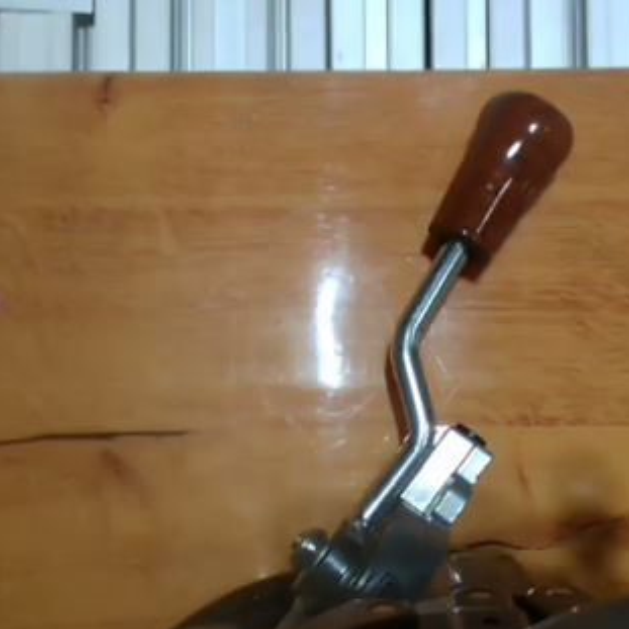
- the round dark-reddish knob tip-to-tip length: 66 millimeters
